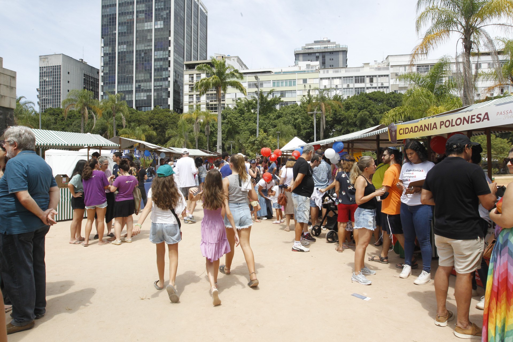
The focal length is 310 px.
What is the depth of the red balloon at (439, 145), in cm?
527.3
